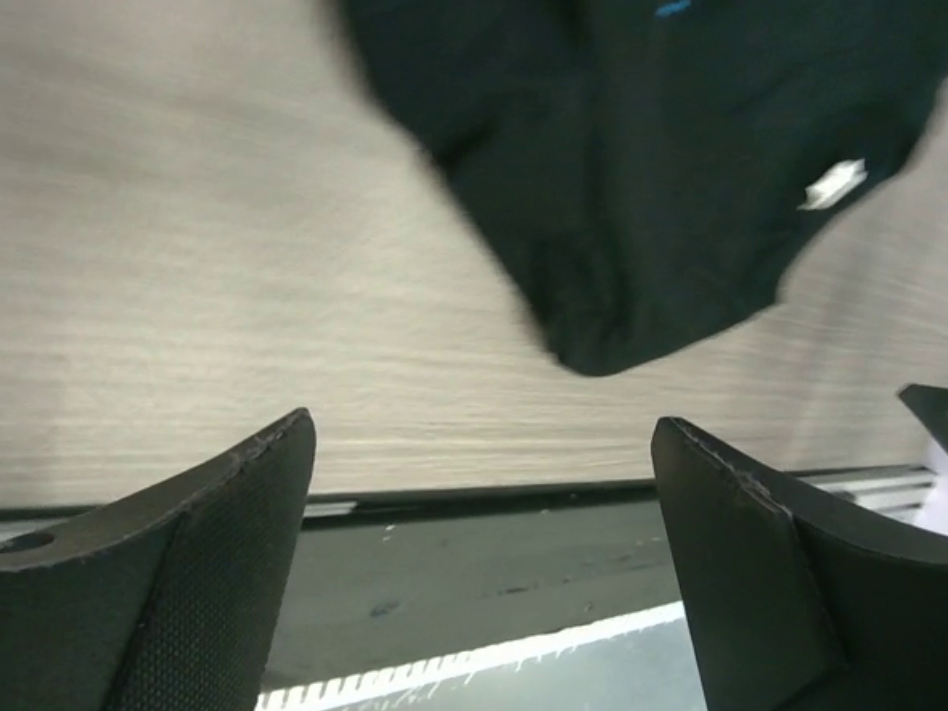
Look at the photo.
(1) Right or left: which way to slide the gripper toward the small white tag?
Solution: right
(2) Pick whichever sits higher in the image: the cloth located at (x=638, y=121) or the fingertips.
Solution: The cloth located at (x=638, y=121).
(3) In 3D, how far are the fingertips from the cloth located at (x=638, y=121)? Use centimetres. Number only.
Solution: 20.9
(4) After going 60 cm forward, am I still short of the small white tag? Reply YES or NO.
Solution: NO.
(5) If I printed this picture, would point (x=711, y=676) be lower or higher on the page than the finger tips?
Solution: Lower.
